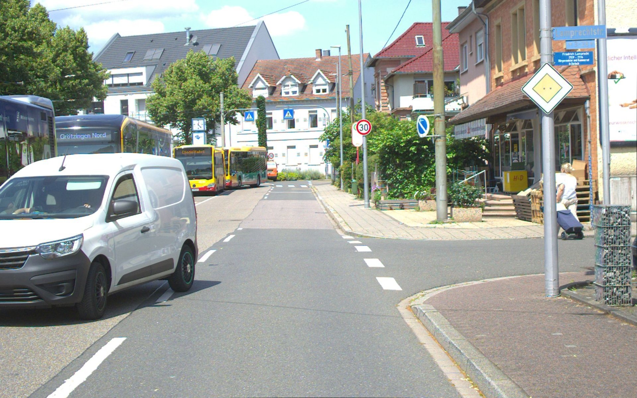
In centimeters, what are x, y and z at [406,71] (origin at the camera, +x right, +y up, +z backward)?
(575, 781, -7267)

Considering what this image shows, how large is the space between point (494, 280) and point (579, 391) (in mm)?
9446

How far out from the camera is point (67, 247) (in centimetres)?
1185

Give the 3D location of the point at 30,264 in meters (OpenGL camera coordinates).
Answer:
(-2.99, -0.72, -11.89)

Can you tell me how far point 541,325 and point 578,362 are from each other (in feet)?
6.79

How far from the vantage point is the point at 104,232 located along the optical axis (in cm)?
1223

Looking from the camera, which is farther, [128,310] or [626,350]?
[128,310]

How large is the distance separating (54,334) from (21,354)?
1251 mm

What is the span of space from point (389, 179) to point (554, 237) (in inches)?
659

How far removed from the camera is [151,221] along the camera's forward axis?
13.4m

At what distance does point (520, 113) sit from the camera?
118 feet

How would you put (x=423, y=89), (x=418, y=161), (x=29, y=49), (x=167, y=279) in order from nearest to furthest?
(x=167, y=279)
(x=418, y=161)
(x=29, y=49)
(x=423, y=89)

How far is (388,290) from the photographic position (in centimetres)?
1522

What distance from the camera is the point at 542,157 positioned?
34.5m

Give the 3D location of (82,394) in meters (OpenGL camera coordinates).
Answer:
(-1.65, -1.41, -8.04)

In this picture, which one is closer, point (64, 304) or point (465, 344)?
point (465, 344)

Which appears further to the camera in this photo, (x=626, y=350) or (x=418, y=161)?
(x=418, y=161)

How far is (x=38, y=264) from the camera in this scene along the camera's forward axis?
38.9ft

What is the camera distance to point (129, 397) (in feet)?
26.0

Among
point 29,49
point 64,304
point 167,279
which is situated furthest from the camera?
point 29,49

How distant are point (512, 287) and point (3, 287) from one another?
6537 millimetres

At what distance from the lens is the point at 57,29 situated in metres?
76.7

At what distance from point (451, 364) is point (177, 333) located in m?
2.92
